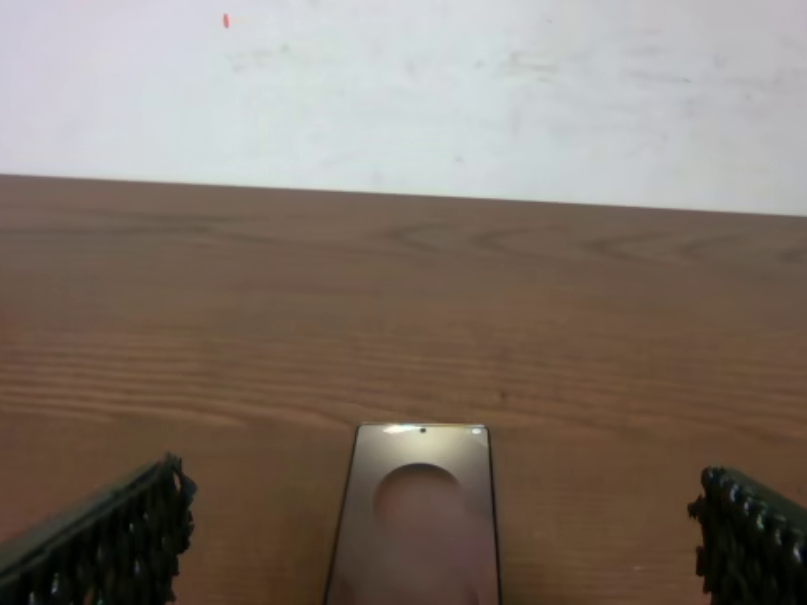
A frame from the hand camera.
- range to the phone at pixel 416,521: 27 cm
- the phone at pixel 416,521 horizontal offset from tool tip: 2 cm to the left
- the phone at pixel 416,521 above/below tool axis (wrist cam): 15 cm down
